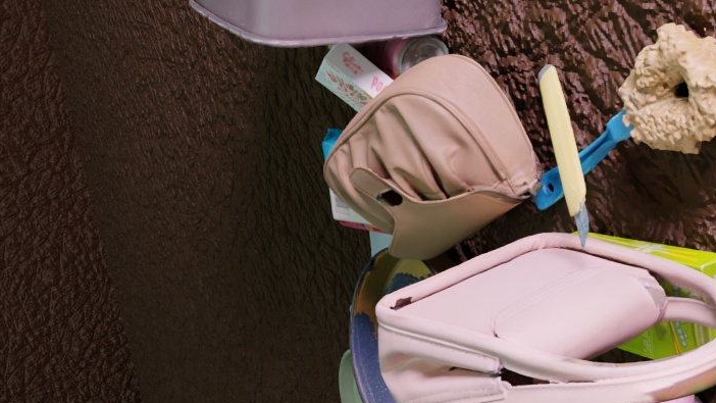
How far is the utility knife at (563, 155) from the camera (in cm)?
69.5
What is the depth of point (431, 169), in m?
0.75
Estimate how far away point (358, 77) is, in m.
0.90
